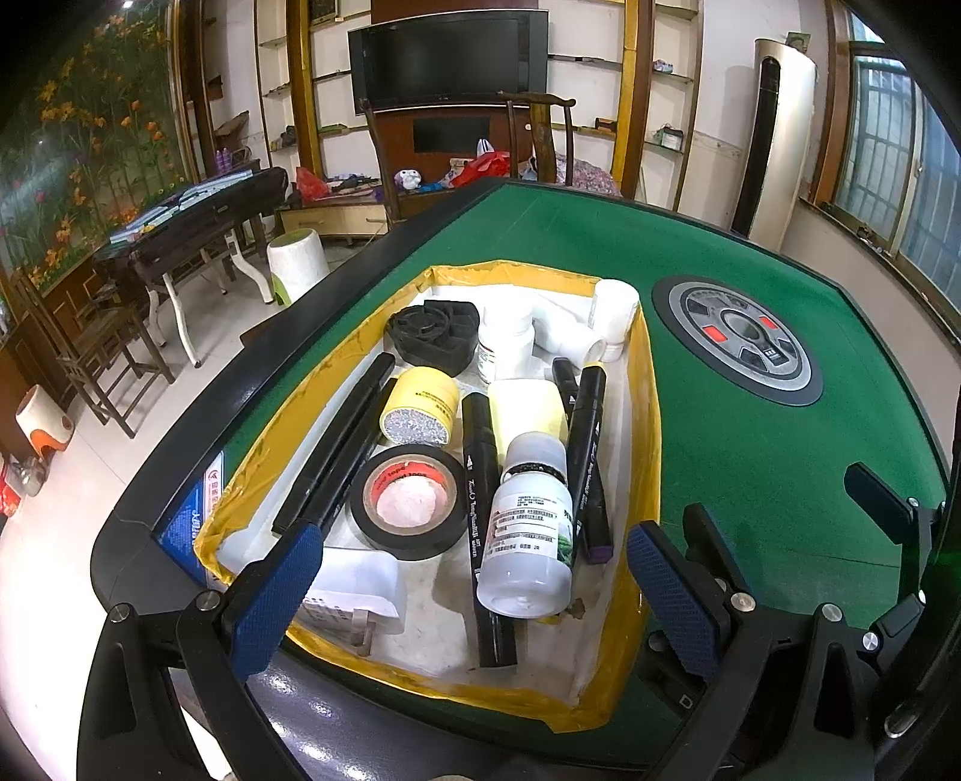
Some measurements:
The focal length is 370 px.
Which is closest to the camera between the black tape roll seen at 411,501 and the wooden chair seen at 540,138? The black tape roll.
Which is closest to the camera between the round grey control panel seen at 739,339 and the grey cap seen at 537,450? The grey cap.
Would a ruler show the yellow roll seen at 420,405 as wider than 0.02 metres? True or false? True.
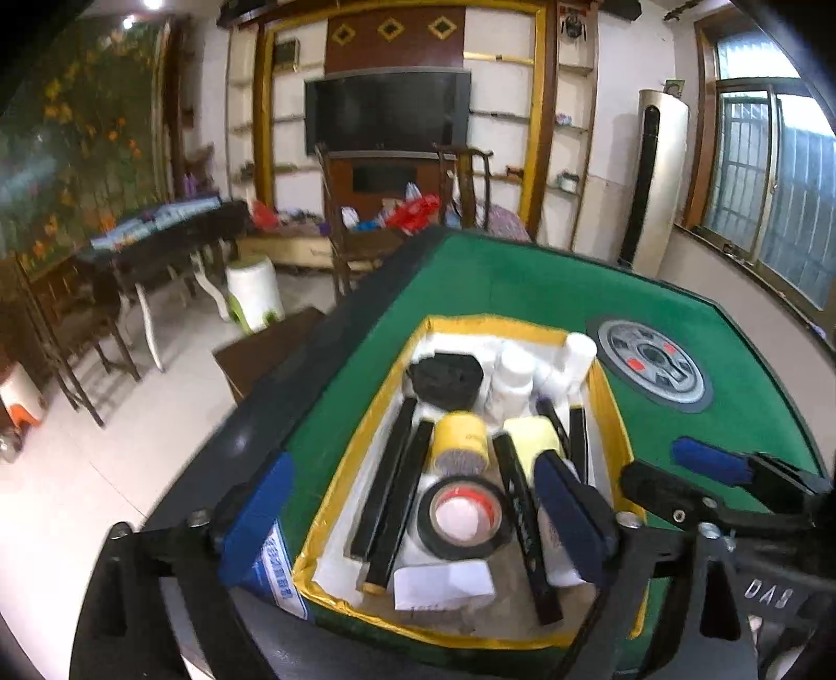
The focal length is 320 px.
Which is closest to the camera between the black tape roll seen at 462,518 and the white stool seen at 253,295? The black tape roll.
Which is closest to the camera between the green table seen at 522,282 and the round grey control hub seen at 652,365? The round grey control hub.
